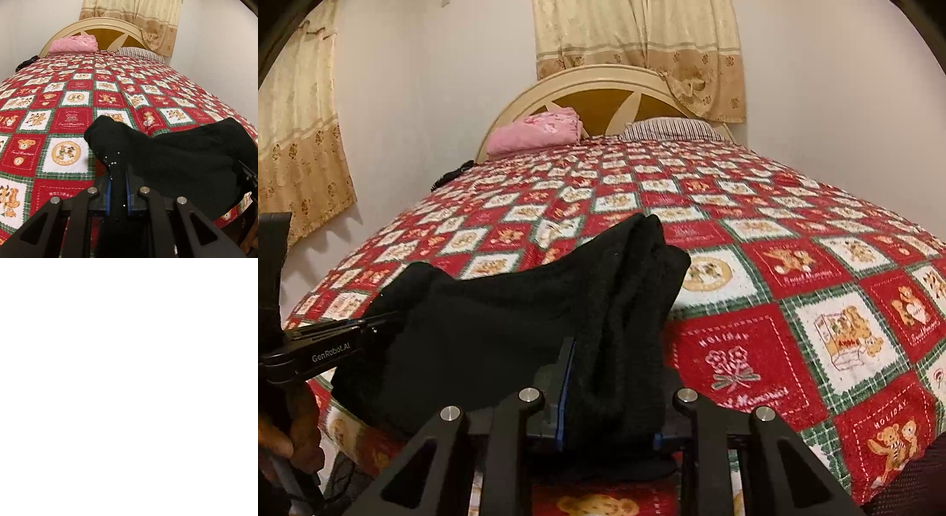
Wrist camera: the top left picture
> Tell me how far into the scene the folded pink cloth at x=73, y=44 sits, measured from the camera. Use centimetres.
It's about 93.9 centimetres away.
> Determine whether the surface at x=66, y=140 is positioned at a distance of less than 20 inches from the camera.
yes
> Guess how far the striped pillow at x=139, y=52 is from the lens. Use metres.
I'd estimate 1.221 metres.
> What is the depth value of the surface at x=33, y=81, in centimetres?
37.0 centimetres.
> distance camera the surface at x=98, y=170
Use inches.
Somewhere near 6.3 inches.
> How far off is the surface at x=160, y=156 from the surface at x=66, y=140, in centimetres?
It's about 15.5 centimetres.
